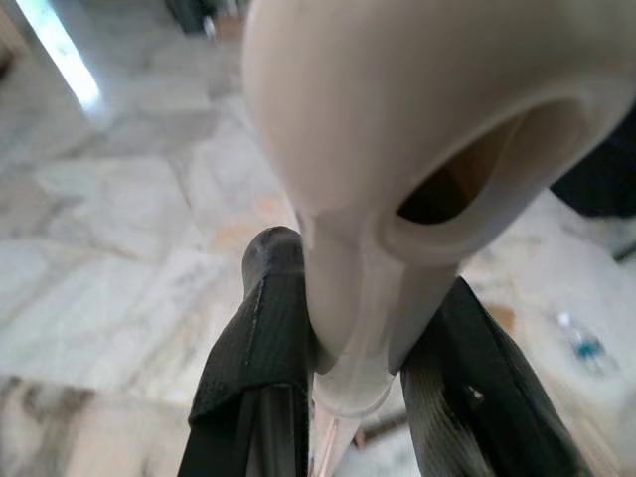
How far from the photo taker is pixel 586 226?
0.995 meters

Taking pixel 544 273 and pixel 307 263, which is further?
pixel 544 273

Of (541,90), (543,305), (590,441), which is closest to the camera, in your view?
(541,90)

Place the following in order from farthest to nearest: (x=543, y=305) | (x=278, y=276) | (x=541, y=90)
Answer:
1. (x=543, y=305)
2. (x=278, y=276)
3. (x=541, y=90)

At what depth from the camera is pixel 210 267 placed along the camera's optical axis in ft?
3.386

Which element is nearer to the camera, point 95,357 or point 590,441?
point 590,441

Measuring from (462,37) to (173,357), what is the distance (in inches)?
37.53

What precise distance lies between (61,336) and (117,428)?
288 millimetres

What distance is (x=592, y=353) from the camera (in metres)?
0.806

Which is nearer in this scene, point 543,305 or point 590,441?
point 590,441

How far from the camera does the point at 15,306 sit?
1.016 m

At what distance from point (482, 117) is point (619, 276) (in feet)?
3.527

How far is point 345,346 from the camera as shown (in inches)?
2.68

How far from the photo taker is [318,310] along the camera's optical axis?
6.6 cm

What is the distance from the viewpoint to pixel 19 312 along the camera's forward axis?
1.003 m

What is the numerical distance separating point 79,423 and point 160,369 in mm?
183

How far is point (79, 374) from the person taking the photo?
0.889 metres

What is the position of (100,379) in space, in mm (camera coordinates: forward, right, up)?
(876, -478, -312)

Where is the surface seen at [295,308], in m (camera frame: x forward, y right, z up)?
(0.067, -0.004, -0.012)

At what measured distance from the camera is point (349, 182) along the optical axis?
0.179ft

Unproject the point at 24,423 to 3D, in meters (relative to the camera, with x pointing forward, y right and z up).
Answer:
(0.840, -0.616, -0.392)

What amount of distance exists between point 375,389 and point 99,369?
98.4 cm

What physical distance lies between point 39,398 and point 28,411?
1.13 inches
